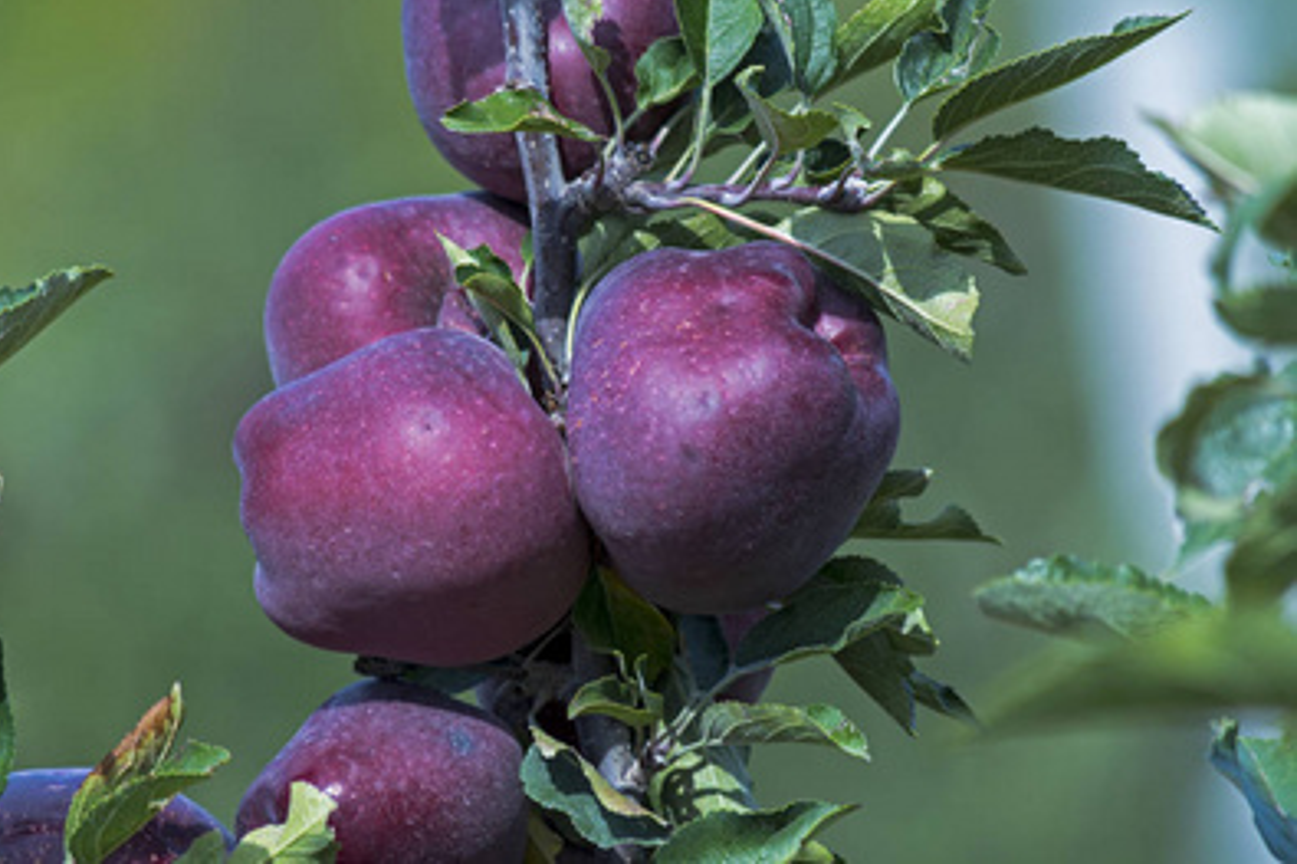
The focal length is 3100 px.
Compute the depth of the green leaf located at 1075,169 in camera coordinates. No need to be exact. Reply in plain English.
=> Looks like 66 cm.
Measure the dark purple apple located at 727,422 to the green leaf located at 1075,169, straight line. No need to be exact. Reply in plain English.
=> Estimated: 9 cm.
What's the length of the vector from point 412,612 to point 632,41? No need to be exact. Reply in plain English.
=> Estimated: 14 cm.
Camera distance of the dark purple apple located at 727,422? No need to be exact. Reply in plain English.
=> I'd estimate 65 cm.
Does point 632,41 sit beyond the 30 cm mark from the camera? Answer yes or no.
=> Yes.
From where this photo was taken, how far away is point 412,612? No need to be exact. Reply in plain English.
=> Somewhere near 67 cm.
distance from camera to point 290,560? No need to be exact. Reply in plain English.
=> 68 cm or so.
